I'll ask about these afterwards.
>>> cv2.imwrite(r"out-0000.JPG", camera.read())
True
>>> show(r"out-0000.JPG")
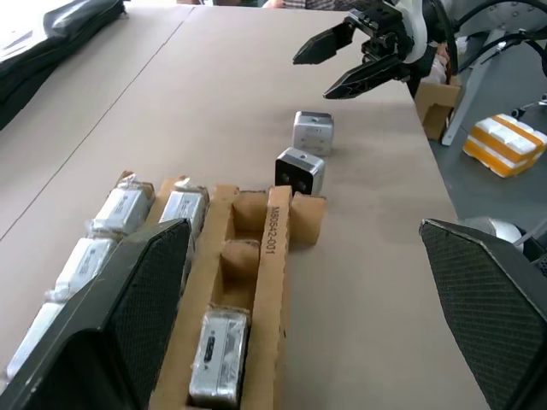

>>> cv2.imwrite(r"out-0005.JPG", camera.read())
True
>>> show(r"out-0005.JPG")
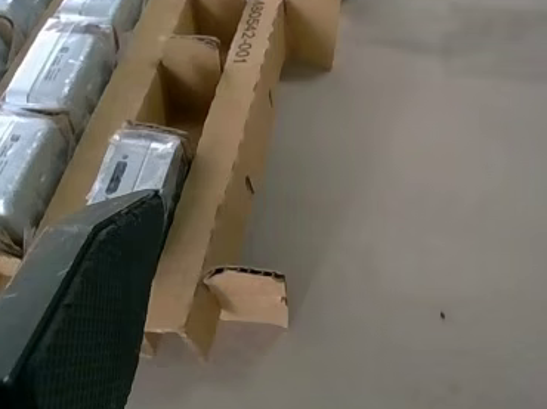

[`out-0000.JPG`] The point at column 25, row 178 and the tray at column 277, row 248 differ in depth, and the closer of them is the tray at column 277, row 248.
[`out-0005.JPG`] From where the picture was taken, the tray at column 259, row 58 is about 234 mm away.
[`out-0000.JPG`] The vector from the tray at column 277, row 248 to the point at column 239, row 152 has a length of 159 mm.
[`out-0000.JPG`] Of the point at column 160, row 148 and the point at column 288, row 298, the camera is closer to the point at column 288, row 298.
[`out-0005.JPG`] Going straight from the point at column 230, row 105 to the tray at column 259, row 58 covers 27 mm.
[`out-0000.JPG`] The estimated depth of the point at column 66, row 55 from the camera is 502 mm.
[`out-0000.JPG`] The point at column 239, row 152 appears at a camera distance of 352 mm.
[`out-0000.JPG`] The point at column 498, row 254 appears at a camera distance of 71 mm.
